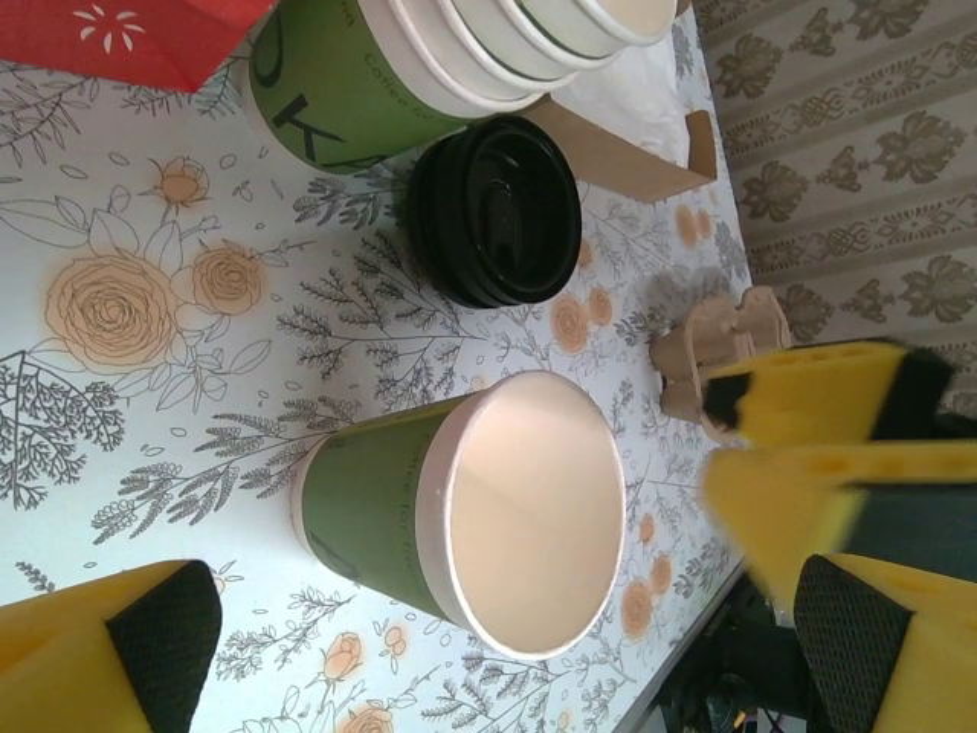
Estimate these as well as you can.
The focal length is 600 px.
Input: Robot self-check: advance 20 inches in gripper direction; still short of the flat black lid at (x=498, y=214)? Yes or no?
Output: No.
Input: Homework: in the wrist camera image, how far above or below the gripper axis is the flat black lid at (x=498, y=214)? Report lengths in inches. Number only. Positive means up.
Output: +0.3
